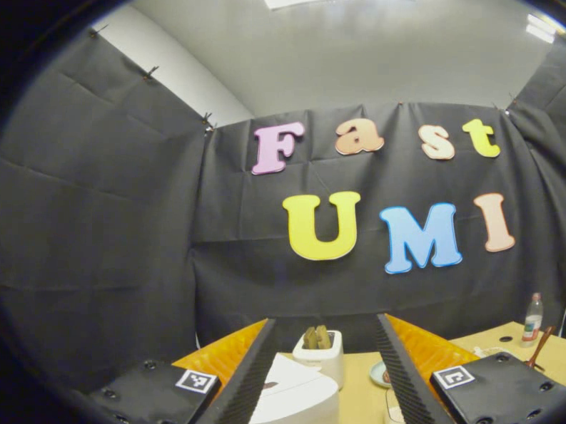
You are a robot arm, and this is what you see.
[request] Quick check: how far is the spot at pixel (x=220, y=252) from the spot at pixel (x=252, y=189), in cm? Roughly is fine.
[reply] 40 cm
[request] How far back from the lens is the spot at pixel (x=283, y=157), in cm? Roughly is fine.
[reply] 120 cm
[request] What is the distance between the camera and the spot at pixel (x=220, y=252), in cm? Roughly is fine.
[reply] 110 cm
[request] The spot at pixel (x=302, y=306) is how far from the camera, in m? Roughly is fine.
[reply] 0.90 m
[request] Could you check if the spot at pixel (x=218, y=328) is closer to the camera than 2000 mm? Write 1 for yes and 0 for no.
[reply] 1
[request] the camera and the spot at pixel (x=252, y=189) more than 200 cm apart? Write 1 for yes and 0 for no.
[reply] 0
